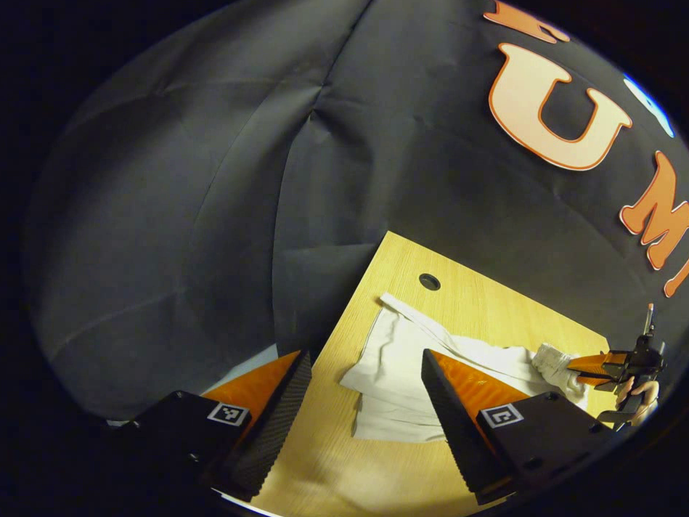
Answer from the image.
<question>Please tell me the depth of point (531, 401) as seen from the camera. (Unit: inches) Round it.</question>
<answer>2 inches.</answer>
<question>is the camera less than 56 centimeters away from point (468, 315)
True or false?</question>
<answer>True.</answer>
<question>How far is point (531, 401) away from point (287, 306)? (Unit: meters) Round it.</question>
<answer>0.61 meters.</answer>
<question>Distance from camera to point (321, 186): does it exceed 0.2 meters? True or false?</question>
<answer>True.</answer>
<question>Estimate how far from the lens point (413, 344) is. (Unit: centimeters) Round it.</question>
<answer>32 centimeters.</answer>
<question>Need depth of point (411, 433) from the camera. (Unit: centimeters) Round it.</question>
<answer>21 centimeters.</answer>
